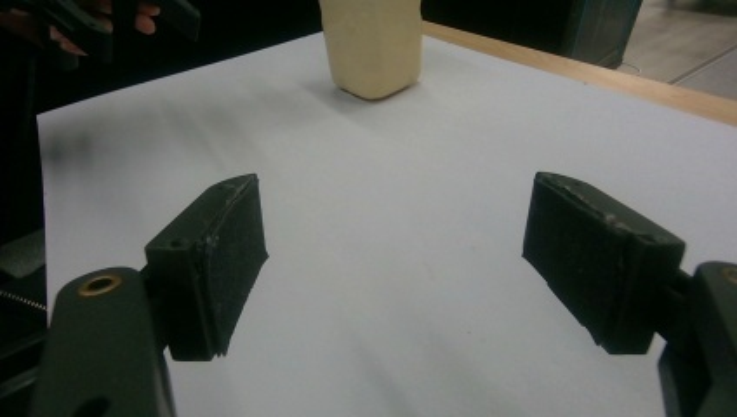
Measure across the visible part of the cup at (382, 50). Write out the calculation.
True span ≈ 9.9 cm
Endpoints: (327, 50), (421, 50)
Span in pixels = 421 - 327 = 94 px
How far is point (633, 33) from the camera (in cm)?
240.4
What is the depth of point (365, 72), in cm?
38.1
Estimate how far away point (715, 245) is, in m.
0.22
